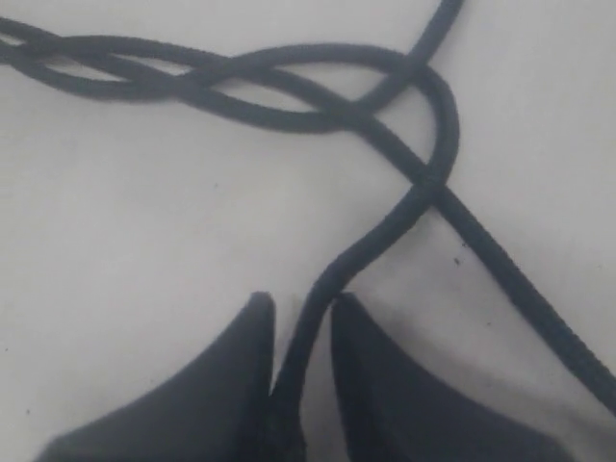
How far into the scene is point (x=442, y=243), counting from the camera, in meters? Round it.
Depth: 0.14 meters.
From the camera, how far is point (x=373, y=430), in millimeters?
66 millimeters from the camera.
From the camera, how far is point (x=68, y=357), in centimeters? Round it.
About 15 centimeters from the camera.
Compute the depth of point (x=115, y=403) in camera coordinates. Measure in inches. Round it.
About 6 inches from the camera.
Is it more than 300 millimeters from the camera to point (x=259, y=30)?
No
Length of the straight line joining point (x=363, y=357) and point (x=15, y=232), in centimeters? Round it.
Approximately 15 centimeters.
